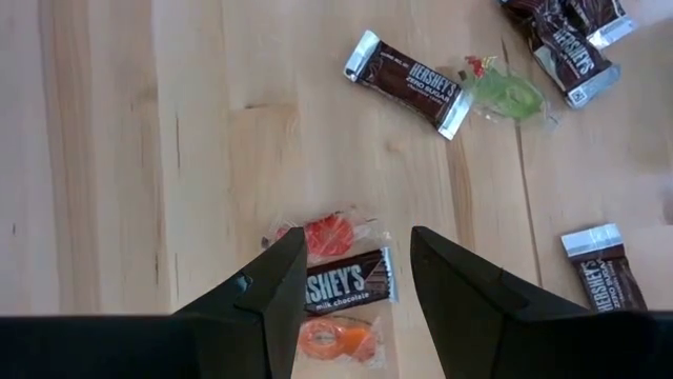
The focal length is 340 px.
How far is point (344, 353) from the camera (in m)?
0.194
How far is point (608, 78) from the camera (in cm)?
19.6
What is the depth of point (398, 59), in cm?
20.7
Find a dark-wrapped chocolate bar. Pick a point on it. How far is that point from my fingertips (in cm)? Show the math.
Where the fingertips would meet: pixel (367, 246), depth ≈ 10.9 cm
Dark-wrapped chocolate bar: pixel (382, 68), depth ≈ 20.6 cm
Forward = object depth - fingertip depth = 20.6 - 10.9 = 9.7 cm
Right of the fingertips ≈ 1.8 cm
Down from the fingertips ≈ -9.0 cm
Distance = √(forward² + right² + down²) = √(9.7² + 1.8² + (-9.0)²) = 13.4 cm
